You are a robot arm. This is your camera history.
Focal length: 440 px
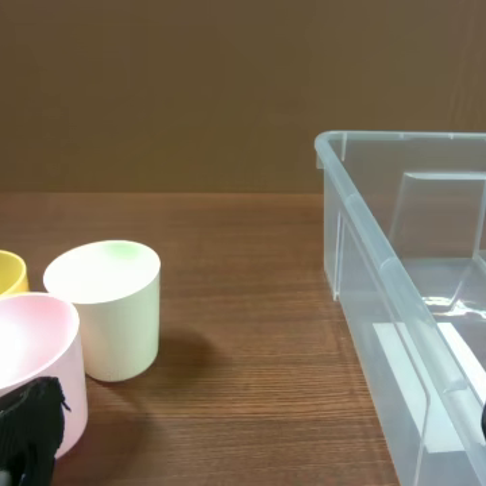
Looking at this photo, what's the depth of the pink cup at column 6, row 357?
The pink cup at column 6, row 357 lies at roughly 276 millimeters from the camera.
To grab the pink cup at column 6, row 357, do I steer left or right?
Aligning the TCP with the pink cup at column 6, row 357 requires a shift to the left.
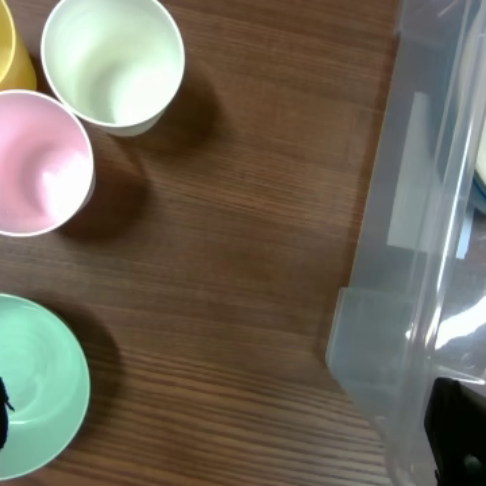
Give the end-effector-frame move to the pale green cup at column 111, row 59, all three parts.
Measured from the fingertips in the gripper frame, the pale green cup at column 111, row 59 lies 75 millimeters to the left, 54 millimeters up and 261 millimeters forward.
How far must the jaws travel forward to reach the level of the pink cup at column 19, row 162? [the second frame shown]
Only counting the approach direction, the pink cup at column 19, row 162 is forward of the fingertip plane by 226 millimeters.
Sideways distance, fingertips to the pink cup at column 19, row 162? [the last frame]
For the fingers to line up with the pink cup at column 19, row 162, the hand should shift 138 millimeters to the left.
